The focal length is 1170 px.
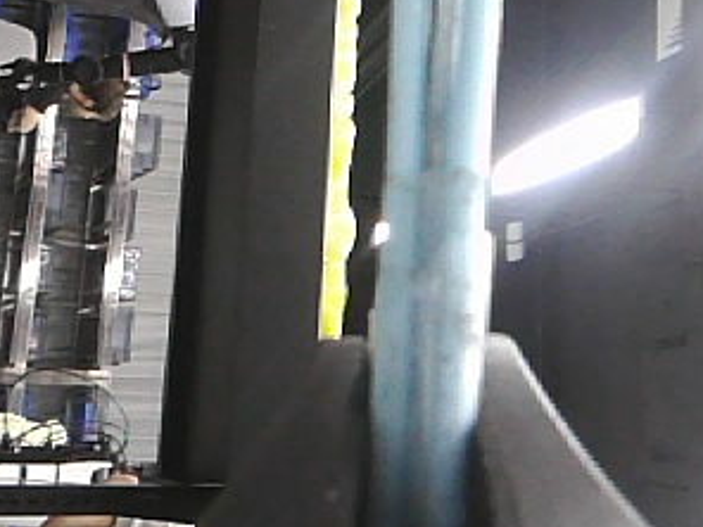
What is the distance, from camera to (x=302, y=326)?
1.415 metres

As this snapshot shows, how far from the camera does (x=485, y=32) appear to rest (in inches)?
4.12

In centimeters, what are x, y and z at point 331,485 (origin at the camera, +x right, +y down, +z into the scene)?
(-0.1, 1.7, 9.1)

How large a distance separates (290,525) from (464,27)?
4.5 cm

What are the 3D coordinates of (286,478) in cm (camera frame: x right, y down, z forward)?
(-0.5, 1.6, 9.2)

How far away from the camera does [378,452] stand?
0.104 m

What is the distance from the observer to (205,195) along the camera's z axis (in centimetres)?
192.8

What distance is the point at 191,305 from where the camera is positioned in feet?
6.259

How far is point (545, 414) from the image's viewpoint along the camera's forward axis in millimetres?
103

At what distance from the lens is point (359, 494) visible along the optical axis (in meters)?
0.103

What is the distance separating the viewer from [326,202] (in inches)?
56.72

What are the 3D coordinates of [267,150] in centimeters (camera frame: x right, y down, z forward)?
(-10.5, -14.0, 145.6)

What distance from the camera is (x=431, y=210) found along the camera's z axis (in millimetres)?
107
